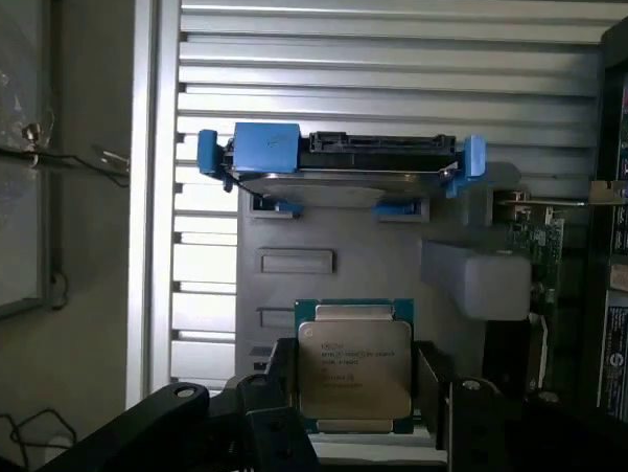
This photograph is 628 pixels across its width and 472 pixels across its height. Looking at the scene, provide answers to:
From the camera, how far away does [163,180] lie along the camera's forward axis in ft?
1.091

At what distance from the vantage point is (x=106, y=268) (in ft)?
3.897

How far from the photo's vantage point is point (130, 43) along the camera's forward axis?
3.762 ft

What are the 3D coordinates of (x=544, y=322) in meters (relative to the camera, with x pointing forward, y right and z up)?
(0.244, 0.139, -0.052)

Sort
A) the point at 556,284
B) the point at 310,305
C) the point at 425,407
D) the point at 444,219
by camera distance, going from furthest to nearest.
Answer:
the point at 444,219, the point at 556,284, the point at 310,305, the point at 425,407

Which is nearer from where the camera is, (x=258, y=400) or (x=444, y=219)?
(x=258, y=400)

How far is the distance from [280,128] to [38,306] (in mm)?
1182

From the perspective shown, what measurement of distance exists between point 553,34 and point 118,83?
1145mm

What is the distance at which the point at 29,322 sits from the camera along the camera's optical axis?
1214 mm

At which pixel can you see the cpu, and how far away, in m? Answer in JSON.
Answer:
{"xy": [354, 362], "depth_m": 0.136}

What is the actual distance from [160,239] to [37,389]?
1.221m

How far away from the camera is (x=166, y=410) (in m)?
0.088

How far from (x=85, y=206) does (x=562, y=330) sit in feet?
4.026

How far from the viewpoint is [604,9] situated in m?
0.313

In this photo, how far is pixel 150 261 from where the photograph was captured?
13.28 inches

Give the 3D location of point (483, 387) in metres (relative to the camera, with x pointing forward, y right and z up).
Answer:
(0.101, 0.042, -0.038)

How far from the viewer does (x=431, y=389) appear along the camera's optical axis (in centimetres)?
11.7

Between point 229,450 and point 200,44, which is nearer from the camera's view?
point 229,450
